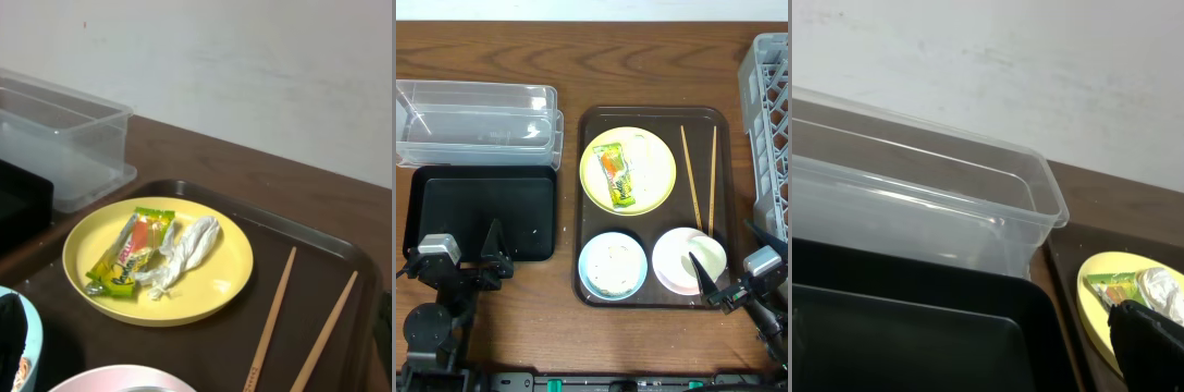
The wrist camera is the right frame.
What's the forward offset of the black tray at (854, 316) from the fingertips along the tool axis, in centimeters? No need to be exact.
13 centimeters in the pointing direction.
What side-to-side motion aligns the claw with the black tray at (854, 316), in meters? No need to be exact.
It comes to 0.08 meters left.
